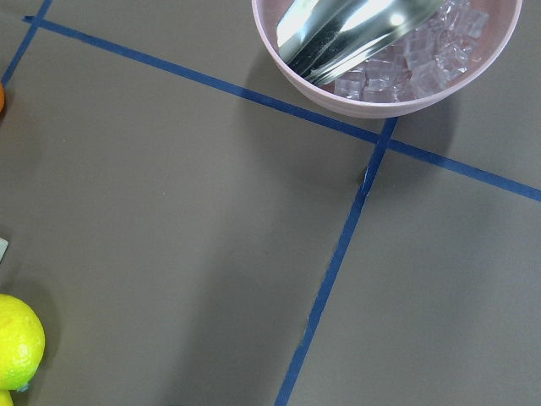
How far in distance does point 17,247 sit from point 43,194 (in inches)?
2.32

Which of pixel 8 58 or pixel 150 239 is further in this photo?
pixel 8 58

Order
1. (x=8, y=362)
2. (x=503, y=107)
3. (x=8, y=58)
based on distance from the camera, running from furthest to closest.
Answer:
(x=8, y=58)
(x=503, y=107)
(x=8, y=362)

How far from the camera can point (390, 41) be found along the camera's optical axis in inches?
12.03

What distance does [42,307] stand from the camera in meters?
0.38

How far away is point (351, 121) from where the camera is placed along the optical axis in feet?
1.25

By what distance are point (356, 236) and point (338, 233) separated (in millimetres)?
17

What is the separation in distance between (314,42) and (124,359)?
1.084 ft

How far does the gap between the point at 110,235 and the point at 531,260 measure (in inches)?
15.44

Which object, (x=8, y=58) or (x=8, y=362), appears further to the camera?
(x=8, y=58)

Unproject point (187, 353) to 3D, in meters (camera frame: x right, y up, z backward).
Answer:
(-0.077, -0.140, -0.359)

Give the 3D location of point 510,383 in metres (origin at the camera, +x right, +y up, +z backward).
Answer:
(0.204, -0.154, -0.329)

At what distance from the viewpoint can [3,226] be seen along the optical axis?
0.40 m

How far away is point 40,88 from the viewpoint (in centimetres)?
42.2

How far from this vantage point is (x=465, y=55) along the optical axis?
32.1 centimetres

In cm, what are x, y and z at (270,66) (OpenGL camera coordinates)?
(0.0, 13.9, -40.0)

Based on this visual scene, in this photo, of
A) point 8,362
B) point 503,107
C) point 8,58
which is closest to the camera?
point 8,362

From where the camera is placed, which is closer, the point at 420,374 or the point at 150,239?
the point at 420,374

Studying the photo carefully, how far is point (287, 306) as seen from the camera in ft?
1.17

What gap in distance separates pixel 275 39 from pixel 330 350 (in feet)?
0.90

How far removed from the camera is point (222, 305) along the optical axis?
36.4 cm

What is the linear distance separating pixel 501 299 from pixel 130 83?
41.6 centimetres

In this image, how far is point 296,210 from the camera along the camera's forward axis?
14.66 inches
